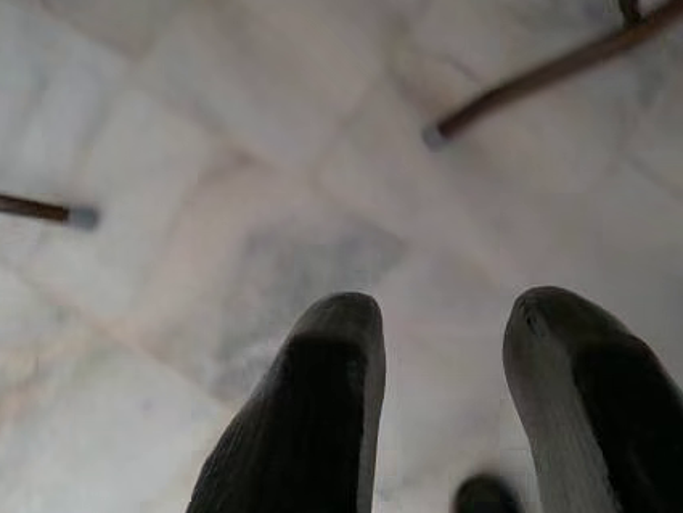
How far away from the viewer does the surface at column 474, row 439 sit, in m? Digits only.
0.630
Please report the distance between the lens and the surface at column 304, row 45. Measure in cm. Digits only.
82.8
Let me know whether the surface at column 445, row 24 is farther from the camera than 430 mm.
yes
